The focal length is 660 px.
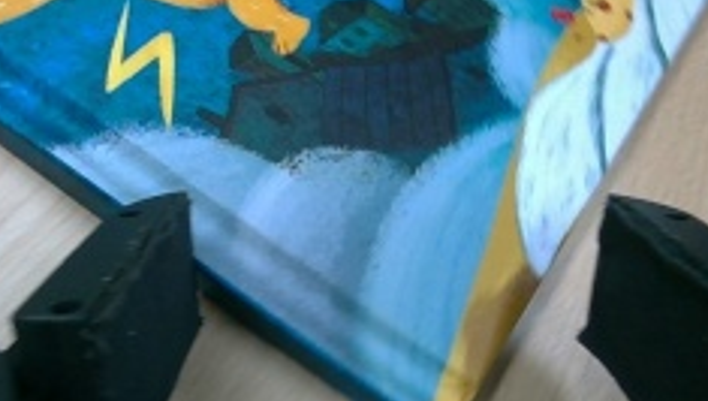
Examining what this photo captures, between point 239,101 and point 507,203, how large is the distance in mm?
49

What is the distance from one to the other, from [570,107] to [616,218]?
1.84 inches

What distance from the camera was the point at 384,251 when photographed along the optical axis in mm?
104

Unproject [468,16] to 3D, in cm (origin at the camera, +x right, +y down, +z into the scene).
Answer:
(2.3, -3.6, 13.2)

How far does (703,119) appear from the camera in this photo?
15.3 cm

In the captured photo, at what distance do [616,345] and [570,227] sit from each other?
0.039 m

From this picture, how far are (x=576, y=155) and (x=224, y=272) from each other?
2.80 inches

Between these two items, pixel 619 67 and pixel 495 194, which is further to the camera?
pixel 619 67

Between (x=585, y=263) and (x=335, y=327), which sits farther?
(x=585, y=263)

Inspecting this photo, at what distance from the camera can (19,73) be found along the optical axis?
116 mm

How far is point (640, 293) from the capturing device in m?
0.084

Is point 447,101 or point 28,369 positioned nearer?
point 28,369

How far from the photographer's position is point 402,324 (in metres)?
0.104

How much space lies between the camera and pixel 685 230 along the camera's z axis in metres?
0.083

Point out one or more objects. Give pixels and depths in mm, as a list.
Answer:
- glossy blue picture book (347, 125): 112 mm

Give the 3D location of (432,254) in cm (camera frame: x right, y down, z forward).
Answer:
(1.3, 0.9, 10.6)

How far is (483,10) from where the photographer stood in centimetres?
13.4

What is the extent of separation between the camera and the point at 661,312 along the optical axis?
3.13 inches
